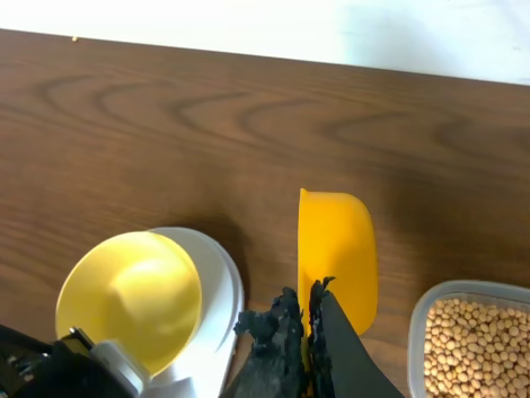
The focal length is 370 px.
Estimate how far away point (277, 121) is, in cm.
45.4
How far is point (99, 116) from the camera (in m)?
0.471
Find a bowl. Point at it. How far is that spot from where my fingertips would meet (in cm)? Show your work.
Where the fingertips would meet: at (293, 327), depth ≈ 9.5 cm
Bowl: at (131, 294), depth ≈ 33.6 cm
Forward = object depth - fingertip depth = 33.6 - 9.5 = 24.1 cm
Right of the fingertips ≈ -15.0 cm
Down from the fingertips ≈ 5.9 cm
Straight-line distance = √(forward² + right² + down²) = √(24.1² + (-15.0)² + 5.9²) = 29.0 cm
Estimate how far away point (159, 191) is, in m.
0.423
